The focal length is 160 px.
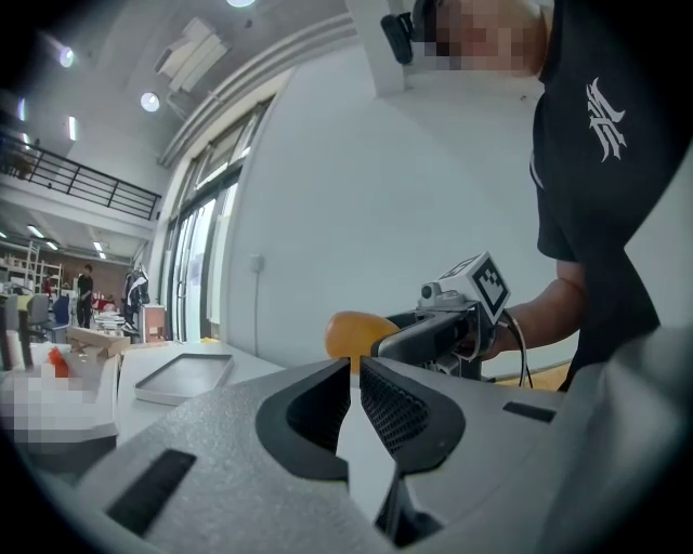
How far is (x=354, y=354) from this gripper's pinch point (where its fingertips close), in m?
0.05

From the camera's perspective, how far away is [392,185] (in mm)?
706

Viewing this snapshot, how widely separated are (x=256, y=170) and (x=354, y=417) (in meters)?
1.64

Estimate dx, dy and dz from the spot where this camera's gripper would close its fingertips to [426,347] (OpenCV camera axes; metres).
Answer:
(0.057, 0.007, 0.013)

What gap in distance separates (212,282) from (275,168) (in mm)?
1501

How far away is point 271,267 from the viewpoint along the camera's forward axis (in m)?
0.89

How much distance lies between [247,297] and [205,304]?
1.22 m

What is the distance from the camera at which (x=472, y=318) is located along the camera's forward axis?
145 millimetres

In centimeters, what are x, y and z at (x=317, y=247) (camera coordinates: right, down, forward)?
(-15.2, -14.6, 79.7)

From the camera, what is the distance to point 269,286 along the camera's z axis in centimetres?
87.6

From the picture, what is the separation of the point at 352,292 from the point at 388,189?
512mm

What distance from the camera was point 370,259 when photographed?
701mm

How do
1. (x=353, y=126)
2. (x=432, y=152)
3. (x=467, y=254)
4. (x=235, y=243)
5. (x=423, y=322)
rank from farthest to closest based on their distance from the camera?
1. (x=235, y=243)
2. (x=353, y=126)
3. (x=432, y=152)
4. (x=467, y=254)
5. (x=423, y=322)

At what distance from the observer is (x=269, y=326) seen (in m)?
0.84

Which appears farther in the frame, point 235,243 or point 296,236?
point 235,243

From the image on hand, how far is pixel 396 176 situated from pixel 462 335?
31.21 inches

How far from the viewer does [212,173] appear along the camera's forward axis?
2424 millimetres

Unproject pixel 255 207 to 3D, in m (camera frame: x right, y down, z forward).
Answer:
(-0.659, -0.491, 1.015)

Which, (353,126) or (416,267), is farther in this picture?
(353,126)

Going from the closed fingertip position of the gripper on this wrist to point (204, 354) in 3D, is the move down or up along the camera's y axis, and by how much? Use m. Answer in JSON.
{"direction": "down", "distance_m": 0.310}

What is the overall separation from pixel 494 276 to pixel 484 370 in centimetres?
58.4

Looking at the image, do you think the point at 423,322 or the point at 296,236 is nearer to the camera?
the point at 423,322

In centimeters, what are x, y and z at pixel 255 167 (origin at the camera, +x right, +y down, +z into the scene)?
(-78.1, -91.9, 111.1)

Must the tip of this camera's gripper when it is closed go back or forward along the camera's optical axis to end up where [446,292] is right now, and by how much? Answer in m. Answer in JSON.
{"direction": "forward", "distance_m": 0.081}

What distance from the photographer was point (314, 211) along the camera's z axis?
0.83 meters

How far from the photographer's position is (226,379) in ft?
1.52

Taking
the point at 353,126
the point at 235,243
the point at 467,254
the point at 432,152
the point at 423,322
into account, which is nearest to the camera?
the point at 423,322
